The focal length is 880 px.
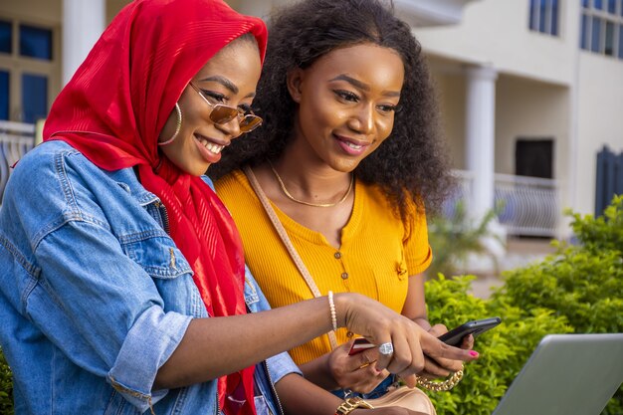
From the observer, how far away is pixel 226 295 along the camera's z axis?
1.81 meters

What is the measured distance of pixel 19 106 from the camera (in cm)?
1080

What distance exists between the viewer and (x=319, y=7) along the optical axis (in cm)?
252

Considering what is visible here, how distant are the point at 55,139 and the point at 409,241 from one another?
123 centimetres

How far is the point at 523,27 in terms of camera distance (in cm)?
1550

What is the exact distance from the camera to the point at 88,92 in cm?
172

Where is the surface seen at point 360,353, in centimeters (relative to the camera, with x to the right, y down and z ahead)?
(11, 34, 206)

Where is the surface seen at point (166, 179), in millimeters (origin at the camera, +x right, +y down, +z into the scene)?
(-296, -57, 1809)

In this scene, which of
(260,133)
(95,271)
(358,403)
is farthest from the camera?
(260,133)

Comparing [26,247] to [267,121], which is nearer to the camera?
[26,247]

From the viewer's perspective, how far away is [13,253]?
5.52 ft

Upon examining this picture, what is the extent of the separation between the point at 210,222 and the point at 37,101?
32.4ft

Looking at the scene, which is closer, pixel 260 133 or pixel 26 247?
pixel 26 247

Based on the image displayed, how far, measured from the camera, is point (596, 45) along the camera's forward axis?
18266 mm

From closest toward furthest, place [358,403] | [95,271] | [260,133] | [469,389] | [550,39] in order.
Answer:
[95,271]
[358,403]
[260,133]
[469,389]
[550,39]

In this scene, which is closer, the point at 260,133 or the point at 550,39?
the point at 260,133

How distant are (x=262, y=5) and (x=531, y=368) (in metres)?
7.63

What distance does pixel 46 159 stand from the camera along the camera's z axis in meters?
1.63

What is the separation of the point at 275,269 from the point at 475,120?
38.4 ft

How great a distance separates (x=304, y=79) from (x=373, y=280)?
590 millimetres

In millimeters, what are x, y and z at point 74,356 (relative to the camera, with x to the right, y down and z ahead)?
(-433, 273, 1615)

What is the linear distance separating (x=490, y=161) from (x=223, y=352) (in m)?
12.5

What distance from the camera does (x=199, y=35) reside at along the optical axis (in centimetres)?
173
